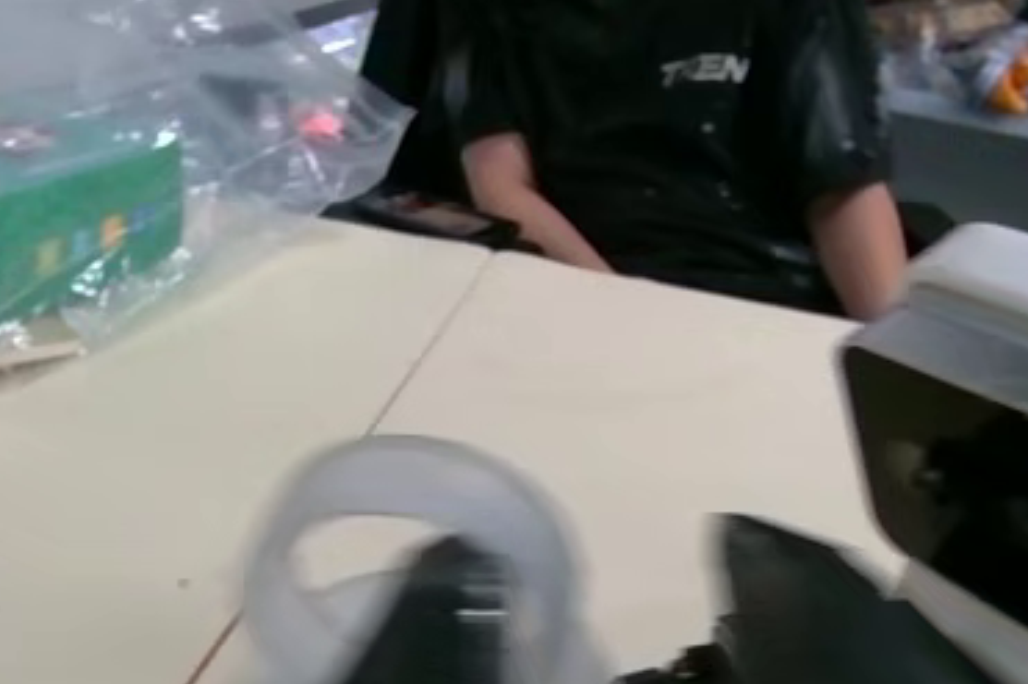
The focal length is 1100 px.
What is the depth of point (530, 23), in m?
1.080
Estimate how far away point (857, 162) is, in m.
1.038
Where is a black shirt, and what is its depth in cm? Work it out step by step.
Position in the image: (691, 95)
Edges: (531, 147), (868, 36)
Size in pixels = √((868 − 531)² + (147 − 36)²) = 355 px
Physical size ≈ 34.1 cm
Depth = focal length × physical size ÷ size in pixels = 1100 × 34.1 ÷ 355 = 105.7 cm
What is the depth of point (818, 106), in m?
1.028
